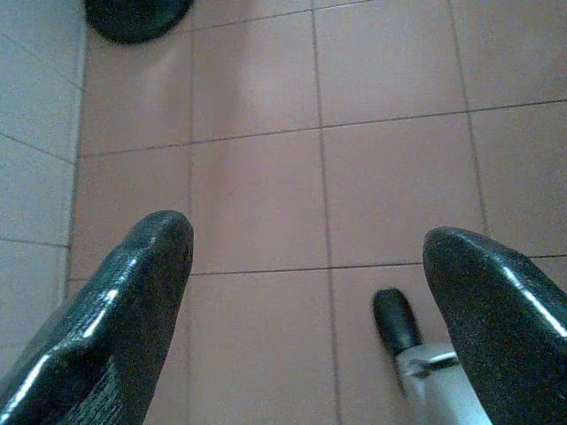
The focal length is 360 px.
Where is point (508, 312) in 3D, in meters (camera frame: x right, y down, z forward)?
(0.041, 0.018, 0.066)

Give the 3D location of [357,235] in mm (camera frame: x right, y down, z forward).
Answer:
(143, 46, 721)

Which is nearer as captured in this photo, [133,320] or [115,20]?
[133,320]

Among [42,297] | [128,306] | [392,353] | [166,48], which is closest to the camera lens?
[128,306]

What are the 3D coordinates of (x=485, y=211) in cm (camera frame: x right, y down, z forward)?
(37.8, -0.4, 68.0)

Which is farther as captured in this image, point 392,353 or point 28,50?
point 28,50

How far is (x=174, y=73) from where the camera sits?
0.899 metres

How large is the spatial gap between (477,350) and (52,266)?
0.907 meters

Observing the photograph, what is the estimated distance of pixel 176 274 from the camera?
0.086 m

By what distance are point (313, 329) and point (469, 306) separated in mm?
647

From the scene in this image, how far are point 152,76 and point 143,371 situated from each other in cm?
97.2

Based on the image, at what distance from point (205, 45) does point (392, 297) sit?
738 mm

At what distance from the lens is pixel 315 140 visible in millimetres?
789

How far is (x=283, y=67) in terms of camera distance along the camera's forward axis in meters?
0.843

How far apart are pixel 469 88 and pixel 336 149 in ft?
0.993

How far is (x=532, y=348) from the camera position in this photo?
0.061 metres

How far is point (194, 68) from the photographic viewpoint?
2.923ft

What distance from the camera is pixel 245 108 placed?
2.766 ft

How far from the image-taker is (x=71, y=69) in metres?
0.875

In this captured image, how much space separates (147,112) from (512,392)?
0.956 metres

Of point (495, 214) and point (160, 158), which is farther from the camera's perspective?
point (160, 158)

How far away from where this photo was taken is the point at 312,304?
2.311 ft

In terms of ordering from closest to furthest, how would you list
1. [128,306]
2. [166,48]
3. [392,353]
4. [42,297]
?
1. [128,306]
2. [392,353]
3. [42,297]
4. [166,48]
